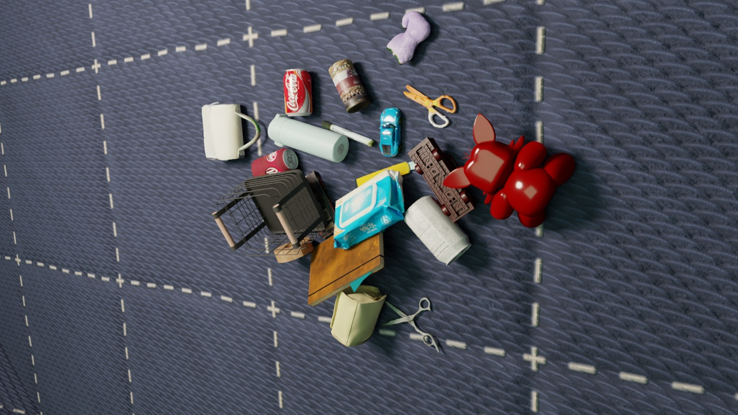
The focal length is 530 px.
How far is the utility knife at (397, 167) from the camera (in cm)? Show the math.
Edges: (356, 183), (415, 165)
Physical size parallel to the image plane ~ 13.6 cm
Size in pixels = sqrt((415 - 356)**2 + (183 - 165)**2) = 62 px
Distance from the camera = focal length * physical size / size in pixels = 530 * 13.6 / 62 = 116.3 cm
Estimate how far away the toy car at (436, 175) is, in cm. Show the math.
Edges: (419, 143), (467, 213)
Physical size parallel to the image plane ~ 17.3 cm
Size in pixels = sqrt((467 - 419)**2 + (213 - 143)**2) = 85 px
Distance from the camera = focal length * physical size / size in pixels = 530 * 17.3 / 85 = 107.9 cm
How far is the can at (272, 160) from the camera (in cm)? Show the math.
Edges: (251, 167), (298, 158)
Physical size parallel to the image plane ~ 12.0 cm
Size in pixels = sqrt((298 - 251)**2 + (167 - 158)**2) = 48 px
Distance from the camera = focal length * physical size / size in pixels = 530 * 12.0 / 48 = 132.5 cm
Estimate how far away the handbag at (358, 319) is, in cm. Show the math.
Edges: (365, 285), (345, 346)
Physical size parallel to the image plane ~ 14.8 cm
Size in pixels = sqrt((365 - 345)**2 + (346 - 285)**2) = 64 px
Distance from the camera = focal length * physical size / size in pixels = 530 * 14.8 / 64 = 122.6 cm
